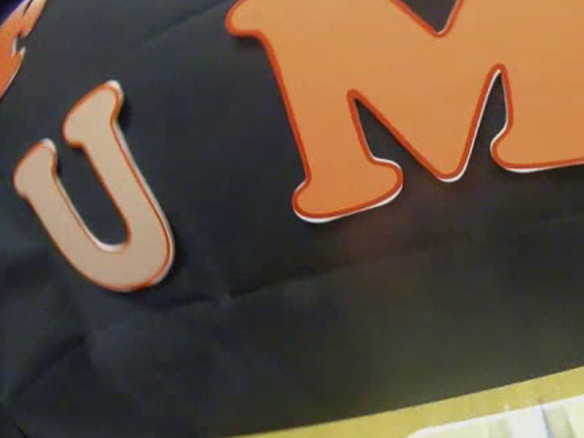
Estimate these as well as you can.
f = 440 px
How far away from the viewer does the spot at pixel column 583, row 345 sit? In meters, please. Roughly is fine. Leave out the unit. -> 0.45
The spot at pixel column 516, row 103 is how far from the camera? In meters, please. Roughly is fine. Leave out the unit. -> 0.41
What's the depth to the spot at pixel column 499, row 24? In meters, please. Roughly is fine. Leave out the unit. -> 0.39
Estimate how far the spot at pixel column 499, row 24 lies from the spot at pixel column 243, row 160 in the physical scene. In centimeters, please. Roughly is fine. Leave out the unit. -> 31
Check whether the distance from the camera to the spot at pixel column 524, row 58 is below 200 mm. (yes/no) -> No
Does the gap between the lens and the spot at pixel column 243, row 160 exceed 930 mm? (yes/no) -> No
